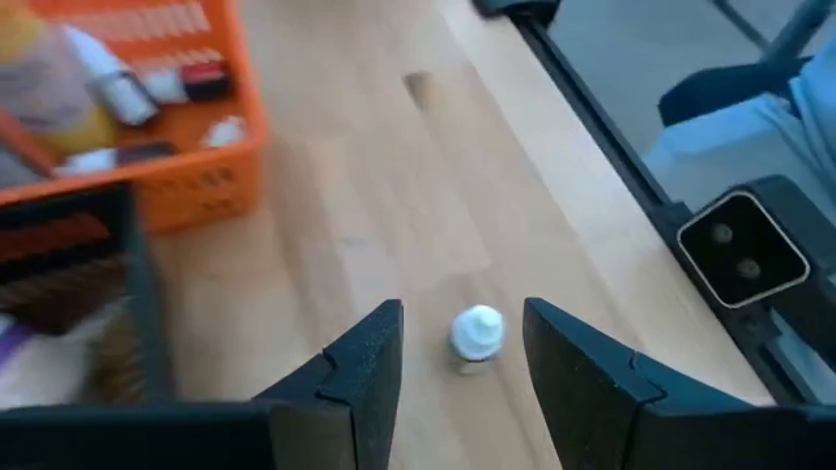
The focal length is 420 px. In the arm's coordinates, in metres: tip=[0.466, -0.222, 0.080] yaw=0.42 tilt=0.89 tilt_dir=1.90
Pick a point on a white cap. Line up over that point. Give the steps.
White cap: pixel (476, 334)
Going straight down, the gripper lands at: (426, 382)
Error right in the image ≈ 0.014 m
Error up in the image ≈ 0.008 m
Image right, in the arm's axes = (cos(yaw), sin(yaw)) = (cos(0.42), sin(0.42)) = (0.913, 0.408)
Image up, in the arm's axes = (-sin(yaw), cos(yaw)) = (-0.408, 0.913)
Move = error right × image right + error up × image up = 0.014 × (0.913, 0.408) + 0.008 × (-0.408, 0.913) = (0.010, 0.013) m
New position = tip + move = (0.466, -0.222) + (0.010, 0.013) = (0.476, -0.209) m
Length of the move = √(0.010² + 0.013²) = 0.016 m
Lined up before moving (within 0.02 m)? 0.016 < 0.02, so yes
